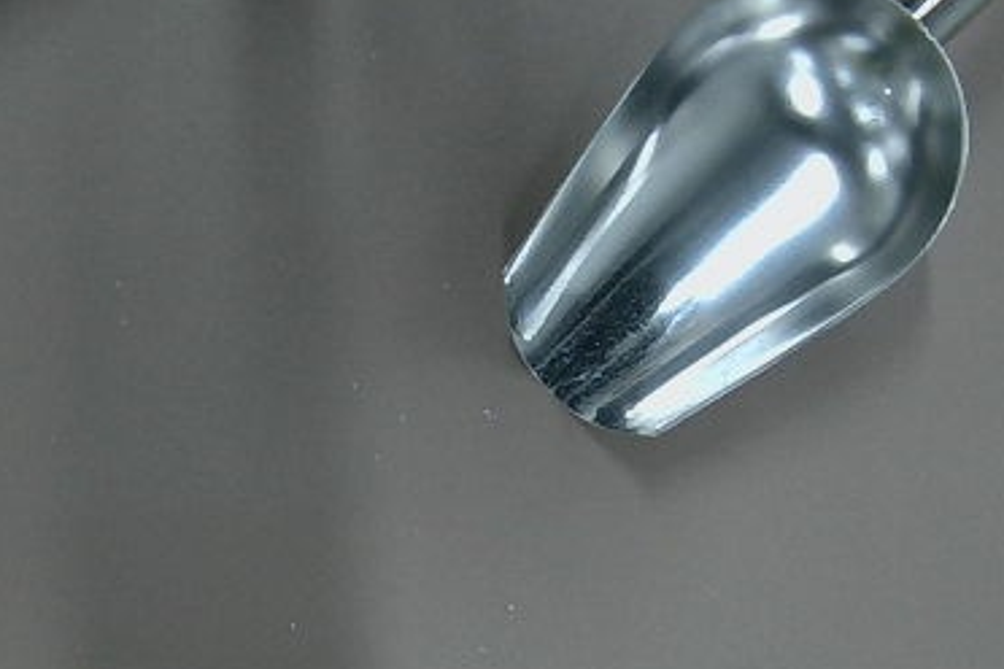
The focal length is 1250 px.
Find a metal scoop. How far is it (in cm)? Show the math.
Position in the image: (770, 171)
Edges: (709, 5), (950, 206)
Apparent size = √((950 − 709)² + (206 − 5)²) = 314 px
Actual size ≈ 9.0 cm
Depth = focal length × actual size / apparent size = 1250 × 9.0 / 314 = 35.8 cm
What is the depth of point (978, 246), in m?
0.394
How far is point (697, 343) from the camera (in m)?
0.375
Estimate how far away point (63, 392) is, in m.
0.401
